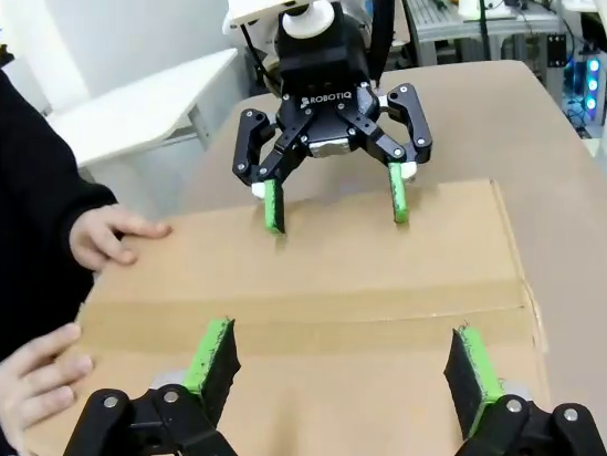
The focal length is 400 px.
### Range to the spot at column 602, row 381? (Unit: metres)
Somewhere near 0.235 metres.

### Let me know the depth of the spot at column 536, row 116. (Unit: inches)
It's about 19.9 inches away.

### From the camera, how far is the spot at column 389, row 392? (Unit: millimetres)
Estimated at 190 millimetres.

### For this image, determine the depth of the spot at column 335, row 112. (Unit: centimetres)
29.6 centimetres from the camera.

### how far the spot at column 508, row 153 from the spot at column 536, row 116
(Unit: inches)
The distance is about 4.4 inches.

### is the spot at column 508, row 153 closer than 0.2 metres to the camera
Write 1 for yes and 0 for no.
0

